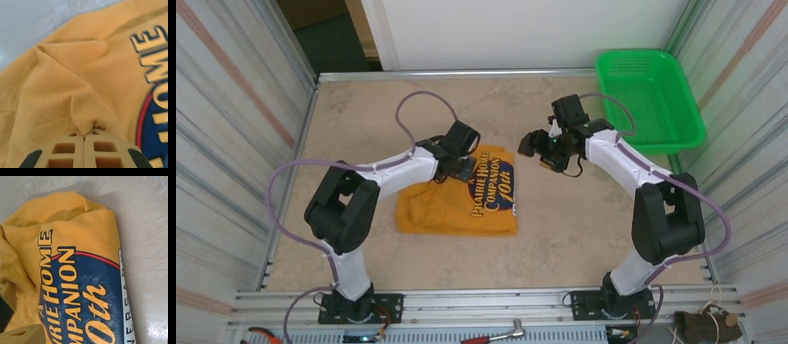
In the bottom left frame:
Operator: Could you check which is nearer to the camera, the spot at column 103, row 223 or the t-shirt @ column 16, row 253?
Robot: spot at column 103, row 223
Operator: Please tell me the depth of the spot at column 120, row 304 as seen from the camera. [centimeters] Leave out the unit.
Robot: 18.0
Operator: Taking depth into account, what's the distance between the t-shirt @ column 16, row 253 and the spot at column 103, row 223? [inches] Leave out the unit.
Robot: 5.3
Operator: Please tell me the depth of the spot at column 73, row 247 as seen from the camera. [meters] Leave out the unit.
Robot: 0.193
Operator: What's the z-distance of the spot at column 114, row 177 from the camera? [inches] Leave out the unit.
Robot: 7.3
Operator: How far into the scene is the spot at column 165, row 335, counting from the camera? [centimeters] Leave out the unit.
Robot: 18.3
